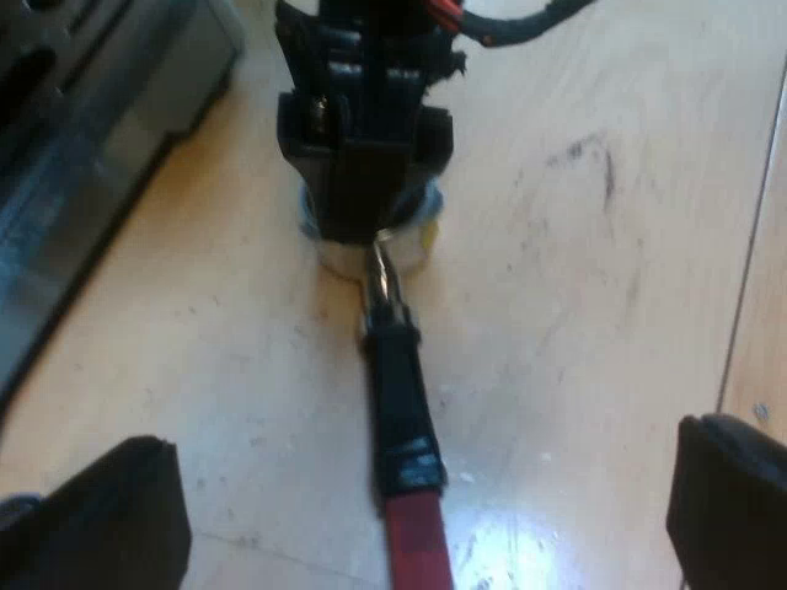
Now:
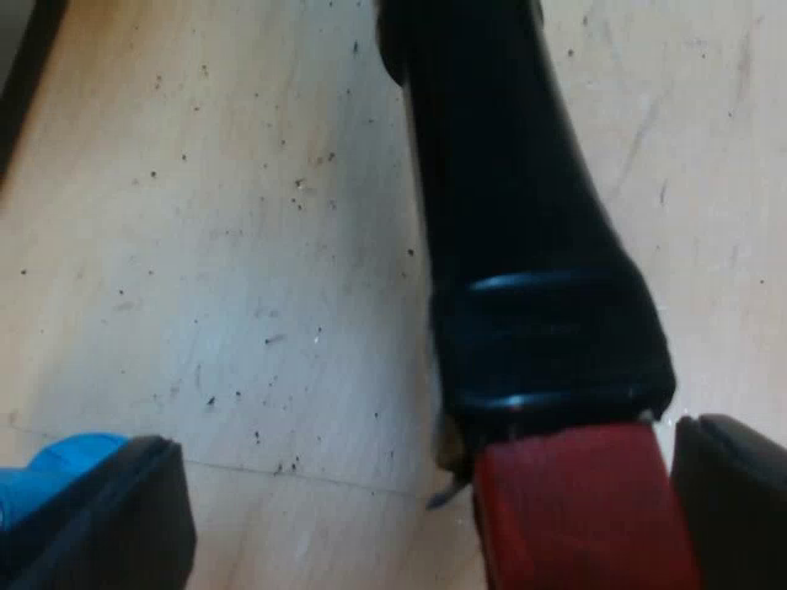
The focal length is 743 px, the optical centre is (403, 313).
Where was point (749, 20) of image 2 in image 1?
[639, 261]
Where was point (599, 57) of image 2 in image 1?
[529, 272]
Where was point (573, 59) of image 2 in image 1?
[511, 271]
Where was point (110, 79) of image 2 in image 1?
[174, 237]
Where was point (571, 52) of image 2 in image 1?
[510, 266]
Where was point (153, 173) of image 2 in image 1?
[193, 310]
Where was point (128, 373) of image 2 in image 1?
hidden
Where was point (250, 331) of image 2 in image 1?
[242, 433]
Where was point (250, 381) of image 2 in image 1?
[235, 472]
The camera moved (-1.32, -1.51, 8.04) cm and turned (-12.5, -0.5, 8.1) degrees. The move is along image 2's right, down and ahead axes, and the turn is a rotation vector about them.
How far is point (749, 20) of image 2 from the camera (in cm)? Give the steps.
Match in image 1: (639, 261)
Lens distortion: small
Corrected for the turn = (639, 261) rotated by (12.5, 0.5, -8.1) degrees = (635, 57)
Disparity in x = 635 - 749 = -114 px
Pixels from centre = 635 - 403 = 232 px
Depth = (focal length * move right - pixels from centre * move ahead) / disparity = (743 * (-1.32) - 232 * 8.04) / (-114) = (-980.76 - 1865.28) / (-114) = -2846.04 / (-114) = 25.0 cm
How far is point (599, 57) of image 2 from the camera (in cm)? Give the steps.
Match in image 1: (529, 272)
Lens distortion: small
Corrected for the turn = (529, 272) rotated by (12.5, 0.5, -8.1) degrees = (522, 86)
Disparity in x = 522 - 599 = -77 px
Pixels from centre = 522 - 403 = 119 px
Depth = (focal length * move right - pixels from centre * move ahead) / disparity = (743 * (-1.32) - 119 * 8.04) / (-77) = (-980.76 - 956.76) / (-77) = -1937.52 / (-77) = 25.2 cm
